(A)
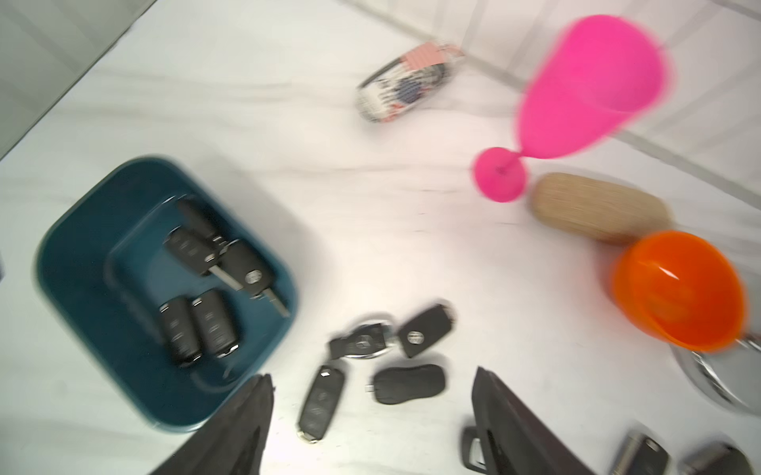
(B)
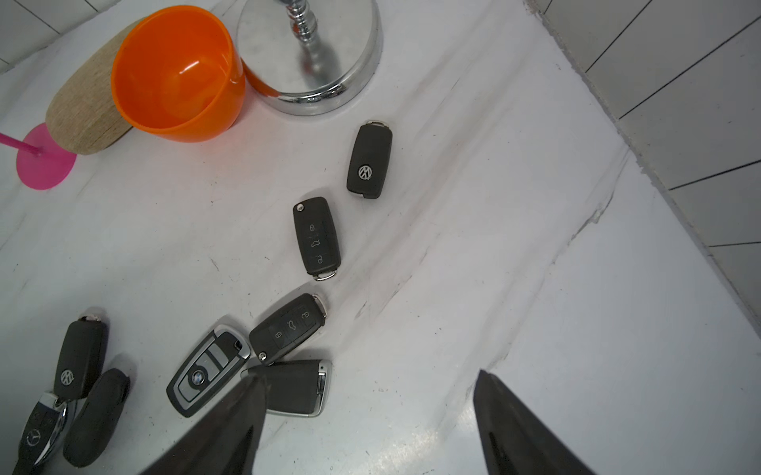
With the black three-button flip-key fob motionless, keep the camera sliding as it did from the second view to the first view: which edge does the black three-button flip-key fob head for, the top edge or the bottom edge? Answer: The bottom edge
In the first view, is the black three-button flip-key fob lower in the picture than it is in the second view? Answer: Yes
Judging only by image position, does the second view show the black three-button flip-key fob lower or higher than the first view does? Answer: Higher
